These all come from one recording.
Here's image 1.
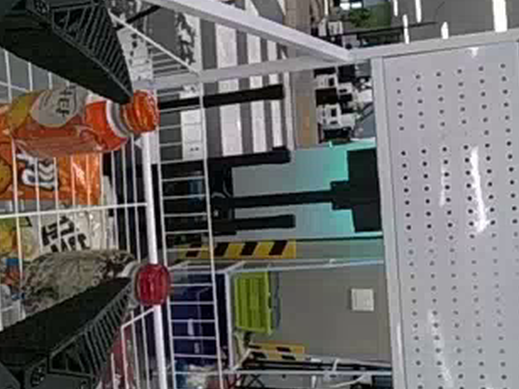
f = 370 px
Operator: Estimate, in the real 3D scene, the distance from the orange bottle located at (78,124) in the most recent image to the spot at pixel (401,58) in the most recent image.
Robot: ~0.387 metres
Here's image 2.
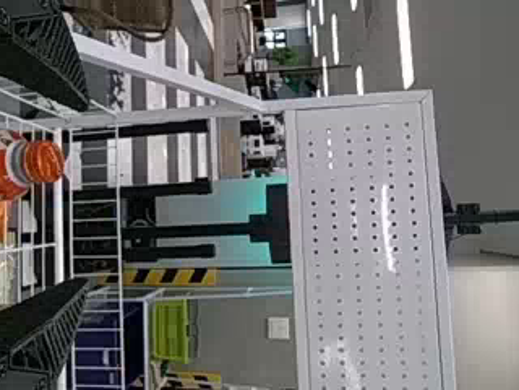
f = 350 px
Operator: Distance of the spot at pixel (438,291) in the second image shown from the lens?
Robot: ~0.463 metres
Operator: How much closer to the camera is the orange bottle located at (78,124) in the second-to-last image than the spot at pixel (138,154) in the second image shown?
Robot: 2.352 metres
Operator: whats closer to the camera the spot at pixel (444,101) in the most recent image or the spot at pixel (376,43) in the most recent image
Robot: The spot at pixel (444,101) in the most recent image
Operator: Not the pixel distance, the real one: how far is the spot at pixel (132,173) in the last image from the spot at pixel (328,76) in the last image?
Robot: ~5.330 metres
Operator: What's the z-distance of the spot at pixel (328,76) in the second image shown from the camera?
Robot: ~6.901 metres
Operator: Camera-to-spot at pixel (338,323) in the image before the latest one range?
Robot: ~2.086 metres
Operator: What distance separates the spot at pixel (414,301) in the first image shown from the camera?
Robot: ~0.463 metres
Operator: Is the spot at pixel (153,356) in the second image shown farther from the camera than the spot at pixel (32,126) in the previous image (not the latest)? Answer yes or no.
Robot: Yes
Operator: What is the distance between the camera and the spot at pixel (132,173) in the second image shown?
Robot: ~2.562 metres
